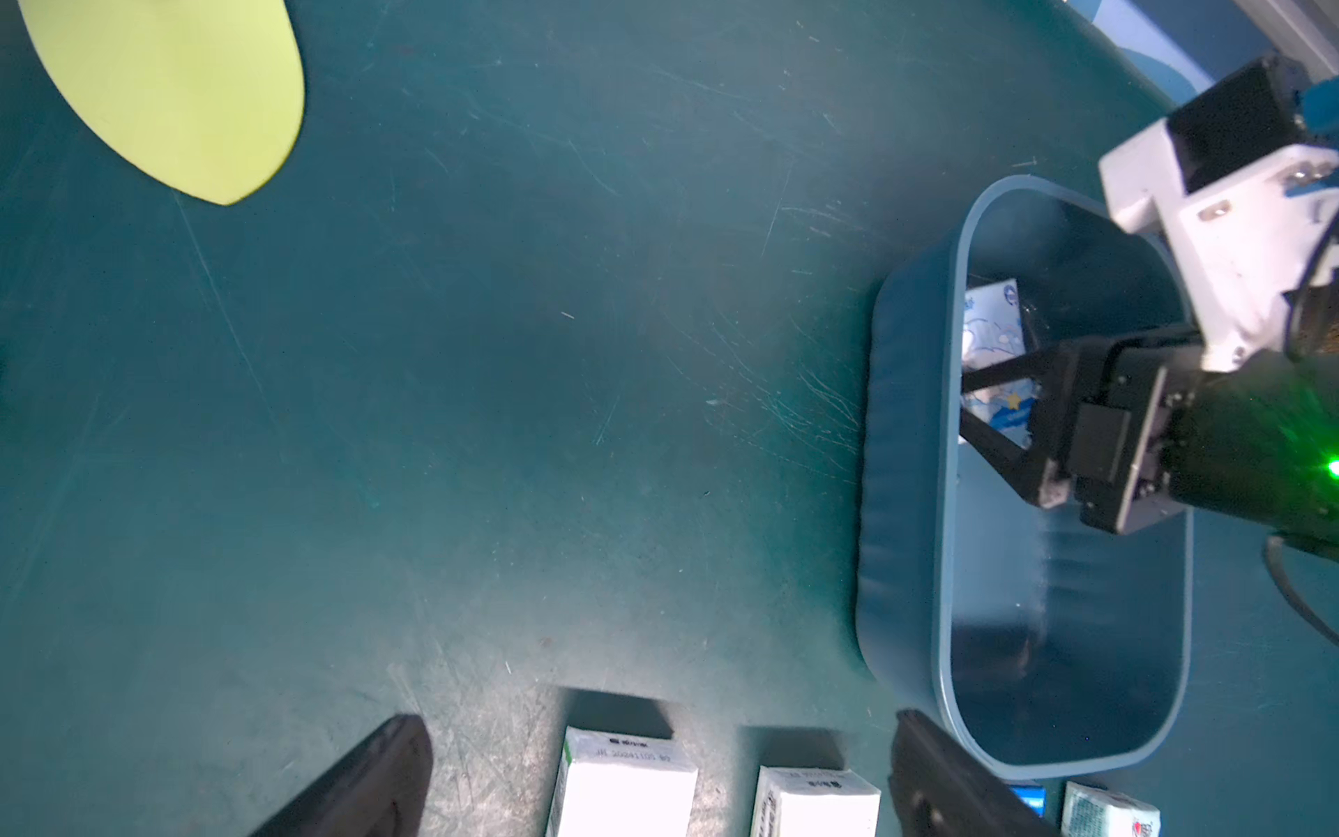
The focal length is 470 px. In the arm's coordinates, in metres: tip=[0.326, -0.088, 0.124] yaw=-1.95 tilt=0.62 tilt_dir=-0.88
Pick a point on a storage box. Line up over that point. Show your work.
Storage box: pixel (897, 507)
Going straight down, the gripper lands at: (578, 587)
Offset right in the image ≈ 0.140 m
Offset up in the image ≈ 0.031 m
Image right, in the arm's axes = (cos(yaw), sin(yaw)) = (cos(-1.95), sin(-1.95)) = (-0.370, -0.929)
Image up, in the arm's axes = (-sin(yaw), cos(yaw)) = (0.929, -0.370)
Move = offset right · image right + offset up · image up = 0.140 · (-0.370, -0.929) + 0.031 · (0.929, -0.370) = (-0.023, -0.142) m
Goal = tip + move = (0.326, -0.088) + (-0.023, -0.142) = (0.303, -0.230) m
Length of the move = √((-0.023)² + (-0.142)²) = 0.144 m
Lined up to begin with (within 0.02 m)? 0.144 ≥ 0.02, so no
